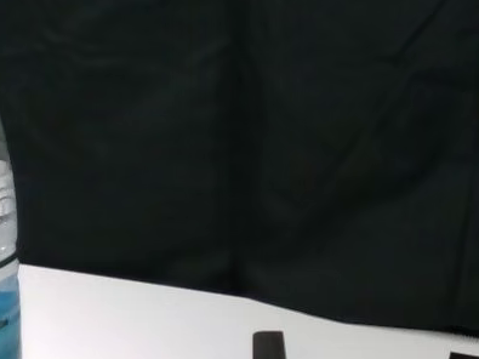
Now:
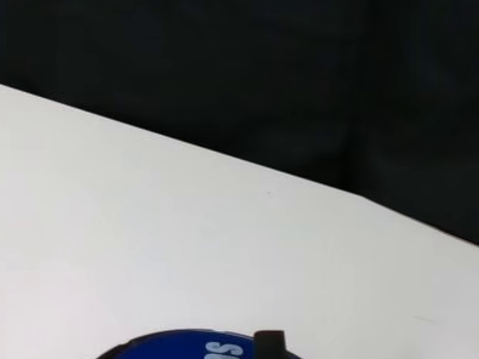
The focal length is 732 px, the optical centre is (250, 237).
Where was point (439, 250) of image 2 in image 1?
[300, 325]
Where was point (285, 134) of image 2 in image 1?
[187, 262]
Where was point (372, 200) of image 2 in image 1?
[254, 299]
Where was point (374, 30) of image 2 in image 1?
[237, 182]
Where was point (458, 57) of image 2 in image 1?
[294, 193]
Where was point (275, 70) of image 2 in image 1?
[173, 217]
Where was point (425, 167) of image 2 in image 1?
[287, 271]
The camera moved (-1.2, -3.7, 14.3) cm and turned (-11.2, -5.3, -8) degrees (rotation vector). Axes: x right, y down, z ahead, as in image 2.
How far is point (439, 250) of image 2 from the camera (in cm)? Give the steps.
In image 1: (300, 325)
Lens distortion: small
With the camera's turn undone = (300, 325) rotated by (11.2, 5.3, 8) degrees = (365, 193)
Disparity in x = 365 − 439 = -74 px
Pixels from centre = 365 − 250 = 115 px
Depth = (focal length × move right − pixels from centre × move ahead) / disparity = (732 × (-1.2) − 115 × 14.3) / (-74) = (-878.4 − 1644.5) / (-74) = -2522.9 / (-74) = 34.1 cm
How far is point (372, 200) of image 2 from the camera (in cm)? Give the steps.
In image 1: (254, 299)
Lens distortion: small
With the camera's turn undone = (254, 299) rotated by (11.2, 5.3, 8) degrees = (323, 160)
Disparity in x = 323 − 372 = -49 px
Pixels from centre = 323 − 250 = 73 px
Depth = (focal length × move right − pixels from centre × move ahead) / disparity = (732 × (-1.2) − 73 × 14.3) / (-49) = (-878.4 − 1043.9) / (-49) = -1922.3 / (-49) = 39.2 cm
